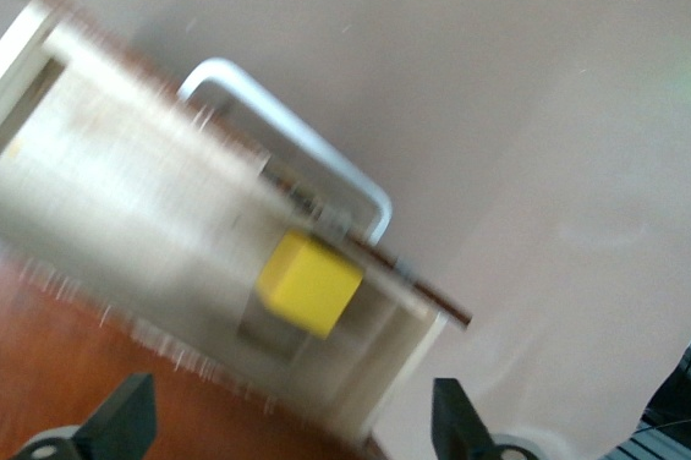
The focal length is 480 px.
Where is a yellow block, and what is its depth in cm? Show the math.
Pixel: (307, 284)
Edges: (269, 261), (345, 308)
Size in pixels = √((345 − 269)² + (308 − 261)²) = 89 px
Real size ≈ 6.1 cm
Distance from the camera = focal length × real size / size in pixels = 480 × 6.1 / 89 = 32.9 cm
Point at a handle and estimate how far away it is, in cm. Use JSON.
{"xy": [220, 71], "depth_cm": 28.0}
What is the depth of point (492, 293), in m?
0.563
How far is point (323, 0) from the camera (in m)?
0.435
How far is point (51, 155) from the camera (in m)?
0.278
